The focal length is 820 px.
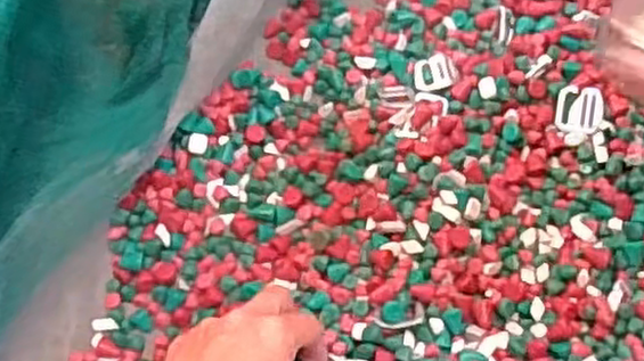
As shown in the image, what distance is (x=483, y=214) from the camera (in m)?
0.569

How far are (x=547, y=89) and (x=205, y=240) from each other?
10.86 inches

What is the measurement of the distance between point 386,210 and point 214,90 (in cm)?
16.2

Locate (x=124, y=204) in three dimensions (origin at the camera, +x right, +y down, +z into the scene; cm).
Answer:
(-14.3, 1.7, 60.3)

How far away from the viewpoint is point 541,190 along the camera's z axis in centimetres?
58.0

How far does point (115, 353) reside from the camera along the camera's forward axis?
56.8cm

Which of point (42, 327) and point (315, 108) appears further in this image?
point (315, 108)

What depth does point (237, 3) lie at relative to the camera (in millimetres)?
619

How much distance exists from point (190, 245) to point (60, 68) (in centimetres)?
17.2

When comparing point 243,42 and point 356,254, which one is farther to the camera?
point 243,42

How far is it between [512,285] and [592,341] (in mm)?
63

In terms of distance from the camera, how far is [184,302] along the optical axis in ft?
1.898

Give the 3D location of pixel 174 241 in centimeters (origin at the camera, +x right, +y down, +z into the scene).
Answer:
(-10.5, 4.4, 59.2)

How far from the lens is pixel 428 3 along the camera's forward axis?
25.37 inches

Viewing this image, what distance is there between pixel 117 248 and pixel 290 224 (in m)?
0.124

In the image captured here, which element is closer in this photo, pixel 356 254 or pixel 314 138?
pixel 356 254

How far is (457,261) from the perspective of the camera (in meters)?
0.556

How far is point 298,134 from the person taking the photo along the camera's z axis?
61.9cm

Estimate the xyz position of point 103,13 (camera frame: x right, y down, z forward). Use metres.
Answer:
(-0.180, -0.138, 0.682)

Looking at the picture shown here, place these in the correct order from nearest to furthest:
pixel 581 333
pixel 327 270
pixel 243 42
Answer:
pixel 581 333, pixel 327 270, pixel 243 42

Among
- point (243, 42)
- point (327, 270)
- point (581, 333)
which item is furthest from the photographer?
point (243, 42)

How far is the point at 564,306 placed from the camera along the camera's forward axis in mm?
527

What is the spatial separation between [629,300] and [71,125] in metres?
0.412
